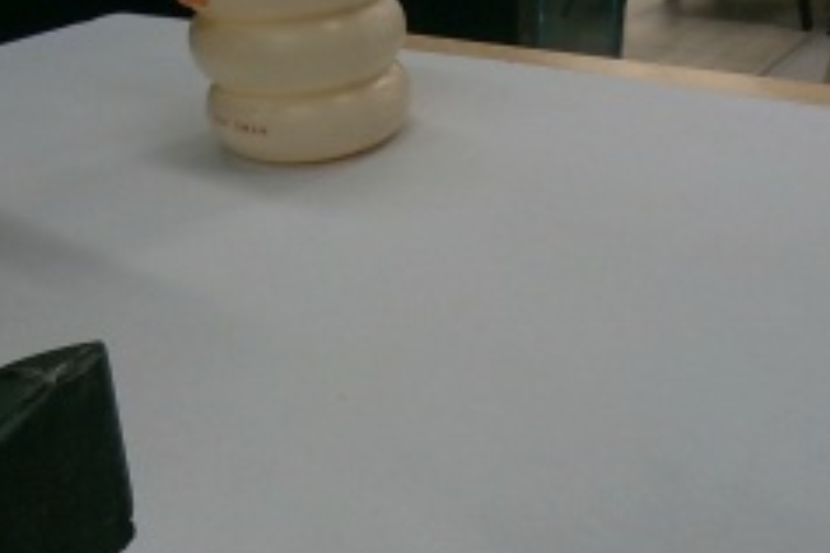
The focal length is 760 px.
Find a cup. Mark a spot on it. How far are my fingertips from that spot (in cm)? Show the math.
Where the fingertips would meet: pixel (506, 439), depth ~ 11.2 cm
Cup: pixel (302, 57), depth ~ 33.2 cm
Forward = object depth - fingertip depth = 33.2 - 11.2 = 22.0 cm
Right of the fingertips ~ -7.1 cm
Down from the fingertips ~ -15.1 cm
Distance = sqrt(forward**2 + right**2 + down**2) = sqrt(22.0**2 + (-7.1)**2 + (-15.1)**2) = 27.6 cm
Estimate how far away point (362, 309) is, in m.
0.263
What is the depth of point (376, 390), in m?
0.227
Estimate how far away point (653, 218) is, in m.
0.301
